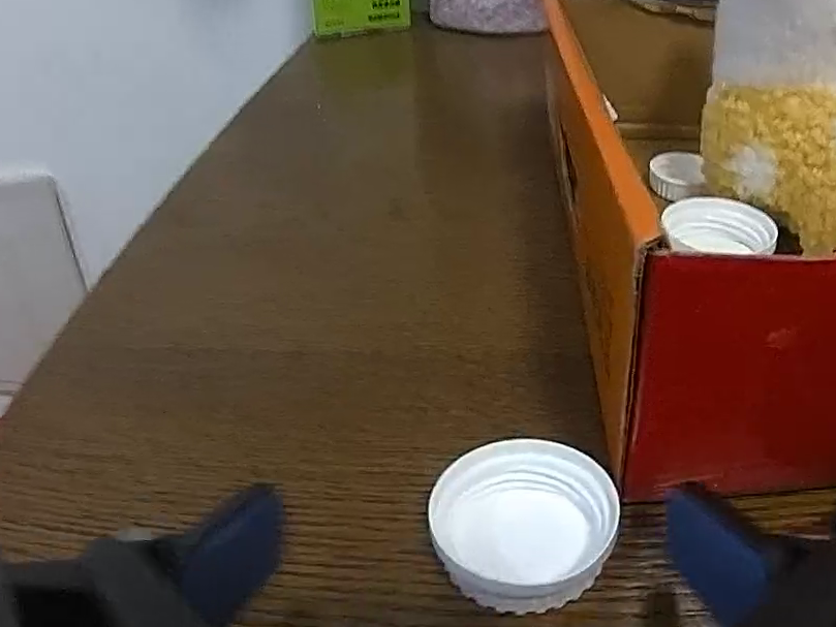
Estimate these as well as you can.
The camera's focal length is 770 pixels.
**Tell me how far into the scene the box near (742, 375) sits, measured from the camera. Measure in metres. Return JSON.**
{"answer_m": 0.153}

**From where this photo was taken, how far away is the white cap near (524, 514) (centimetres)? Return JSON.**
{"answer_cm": 16.1}

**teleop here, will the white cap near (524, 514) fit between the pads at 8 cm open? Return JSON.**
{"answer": true}

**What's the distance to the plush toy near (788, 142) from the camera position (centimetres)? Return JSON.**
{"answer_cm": 24.6}

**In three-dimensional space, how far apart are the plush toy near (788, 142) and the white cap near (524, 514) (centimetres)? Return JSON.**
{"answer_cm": 16.4}

